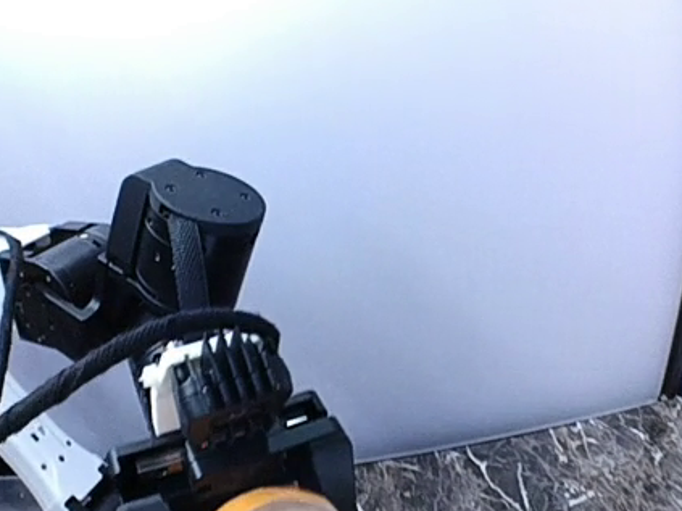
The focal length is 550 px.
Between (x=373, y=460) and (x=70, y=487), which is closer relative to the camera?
(x=70, y=487)

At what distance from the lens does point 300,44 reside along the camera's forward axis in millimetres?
519

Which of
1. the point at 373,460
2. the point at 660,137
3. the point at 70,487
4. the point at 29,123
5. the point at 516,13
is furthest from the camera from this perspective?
the point at 373,460

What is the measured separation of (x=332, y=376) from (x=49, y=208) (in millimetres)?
377

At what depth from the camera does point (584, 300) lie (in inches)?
26.33

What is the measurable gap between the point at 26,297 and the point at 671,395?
842 millimetres

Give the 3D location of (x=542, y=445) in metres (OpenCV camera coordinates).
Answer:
(0.254, 0.238, 0.636)

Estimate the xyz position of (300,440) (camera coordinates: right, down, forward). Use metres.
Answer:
(-0.017, 0.076, 0.219)

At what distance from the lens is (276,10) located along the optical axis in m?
0.504

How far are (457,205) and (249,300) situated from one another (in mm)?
252

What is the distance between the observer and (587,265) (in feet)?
2.141

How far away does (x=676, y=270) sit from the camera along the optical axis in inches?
26.85

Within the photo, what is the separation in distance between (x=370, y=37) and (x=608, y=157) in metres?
0.319

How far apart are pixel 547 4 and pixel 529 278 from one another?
12.75 inches

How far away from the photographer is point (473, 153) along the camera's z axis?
58.2 centimetres

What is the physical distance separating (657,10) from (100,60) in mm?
629

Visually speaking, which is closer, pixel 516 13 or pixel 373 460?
pixel 516 13

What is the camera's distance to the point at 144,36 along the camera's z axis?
0.492 meters

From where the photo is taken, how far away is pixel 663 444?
602mm

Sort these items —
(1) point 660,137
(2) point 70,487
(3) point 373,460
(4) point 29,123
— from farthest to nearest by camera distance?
(3) point 373,460 > (1) point 660,137 > (4) point 29,123 > (2) point 70,487

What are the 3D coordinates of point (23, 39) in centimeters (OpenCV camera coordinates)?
(-32.0, -22.2, 46.8)

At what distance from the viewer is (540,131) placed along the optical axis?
58.5cm

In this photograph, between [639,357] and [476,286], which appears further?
[639,357]
